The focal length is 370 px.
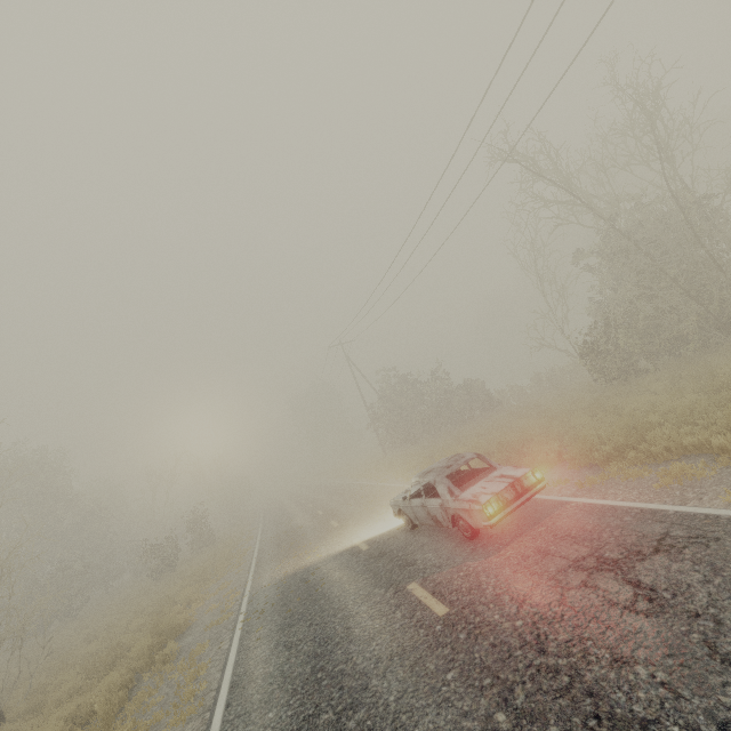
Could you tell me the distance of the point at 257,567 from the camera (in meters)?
14.7

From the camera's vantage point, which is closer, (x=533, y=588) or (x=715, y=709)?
(x=715, y=709)

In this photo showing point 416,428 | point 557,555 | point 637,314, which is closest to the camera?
point 557,555

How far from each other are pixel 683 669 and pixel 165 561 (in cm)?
2880

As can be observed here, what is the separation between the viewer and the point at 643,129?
44.8 ft

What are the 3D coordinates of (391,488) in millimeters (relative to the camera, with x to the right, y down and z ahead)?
(1247, 5958, 17734)

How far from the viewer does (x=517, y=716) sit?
331 centimetres

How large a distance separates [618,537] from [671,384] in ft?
33.0

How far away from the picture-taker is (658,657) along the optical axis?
3.24 m

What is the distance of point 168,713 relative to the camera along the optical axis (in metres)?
6.86

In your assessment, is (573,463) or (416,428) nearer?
(573,463)

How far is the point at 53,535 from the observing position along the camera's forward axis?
2803 centimetres

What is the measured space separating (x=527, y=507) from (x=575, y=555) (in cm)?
267

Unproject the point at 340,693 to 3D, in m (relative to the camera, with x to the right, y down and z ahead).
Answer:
(-0.32, 4.29, 4.78)

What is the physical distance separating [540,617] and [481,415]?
26.0 meters

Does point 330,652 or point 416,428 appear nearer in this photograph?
point 330,652

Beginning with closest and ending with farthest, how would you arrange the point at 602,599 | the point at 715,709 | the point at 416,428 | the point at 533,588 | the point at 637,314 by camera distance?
the point at 715,709
the point at 602,599
the point at 533,588
the point at 637,314
the point at 416,428

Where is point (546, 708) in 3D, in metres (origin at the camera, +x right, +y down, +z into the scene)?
(1.61, 3.05, 3.25)

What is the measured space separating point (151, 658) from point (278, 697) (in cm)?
708

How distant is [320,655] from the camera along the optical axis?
234 inches

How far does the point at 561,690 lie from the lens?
11.0 ft
